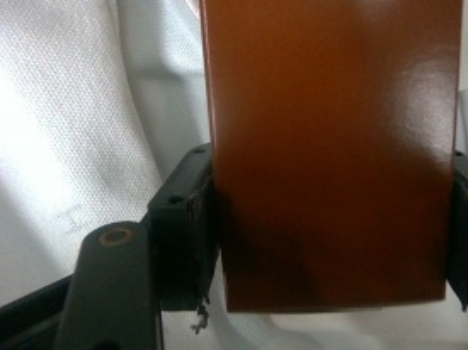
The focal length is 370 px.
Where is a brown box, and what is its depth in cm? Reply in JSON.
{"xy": [334, 119], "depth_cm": 7.3}
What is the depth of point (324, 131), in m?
0.073
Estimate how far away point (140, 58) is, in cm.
13.1
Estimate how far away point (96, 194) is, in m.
0.109
